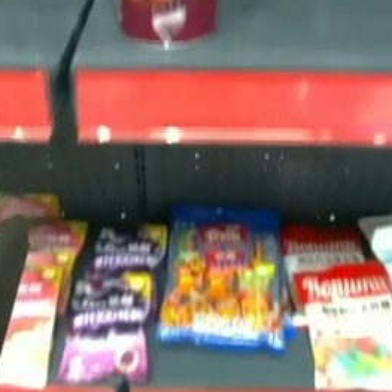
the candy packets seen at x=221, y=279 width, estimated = 15.0 centimetres
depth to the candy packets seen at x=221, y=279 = 64.2 centimetres
